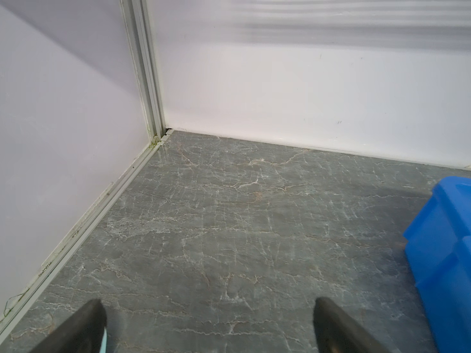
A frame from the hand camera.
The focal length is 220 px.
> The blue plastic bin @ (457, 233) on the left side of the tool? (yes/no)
no
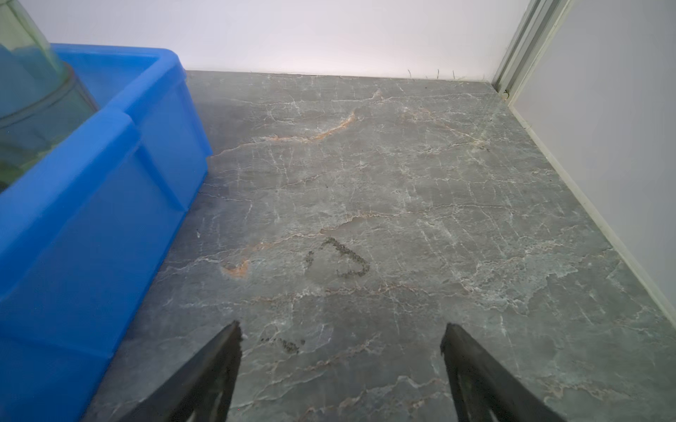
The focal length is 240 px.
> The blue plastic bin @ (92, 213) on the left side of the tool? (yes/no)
yes
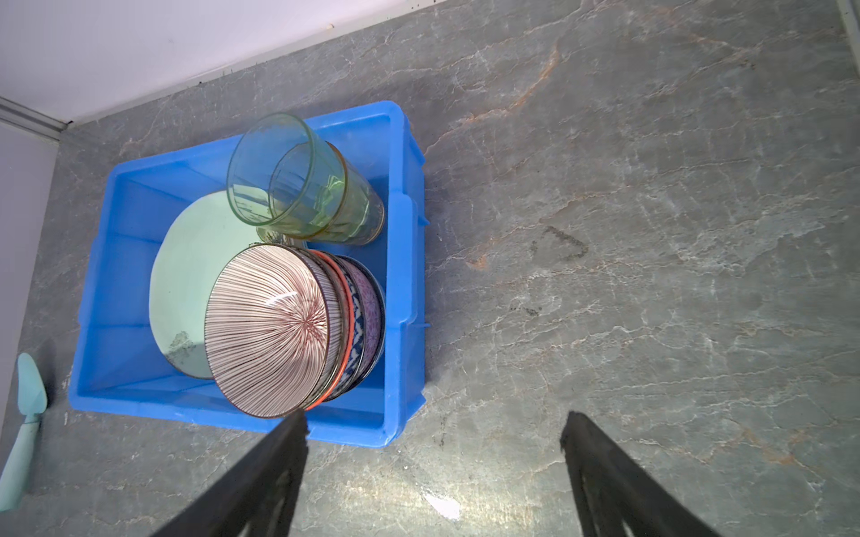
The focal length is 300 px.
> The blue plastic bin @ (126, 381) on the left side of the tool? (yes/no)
yes
